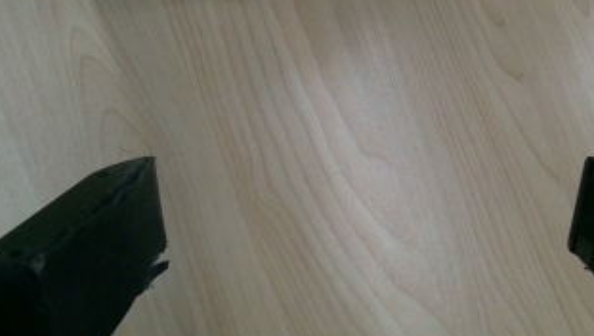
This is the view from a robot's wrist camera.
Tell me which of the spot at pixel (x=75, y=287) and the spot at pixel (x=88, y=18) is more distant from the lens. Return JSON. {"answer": "spot at pixel (x=88, y=18)"}
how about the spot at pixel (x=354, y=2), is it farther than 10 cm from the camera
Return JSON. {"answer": true}
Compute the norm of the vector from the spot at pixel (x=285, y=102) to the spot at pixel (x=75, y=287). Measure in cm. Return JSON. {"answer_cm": 17.0}
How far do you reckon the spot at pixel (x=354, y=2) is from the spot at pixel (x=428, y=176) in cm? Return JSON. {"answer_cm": 10.7}
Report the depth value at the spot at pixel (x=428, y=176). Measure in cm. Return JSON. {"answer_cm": 23.2}
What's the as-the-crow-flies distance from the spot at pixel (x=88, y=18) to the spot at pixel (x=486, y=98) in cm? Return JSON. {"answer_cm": 22.0}
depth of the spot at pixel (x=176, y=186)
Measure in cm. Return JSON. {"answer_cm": 22.2}
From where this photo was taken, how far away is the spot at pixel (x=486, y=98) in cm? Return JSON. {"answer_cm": 23.3}
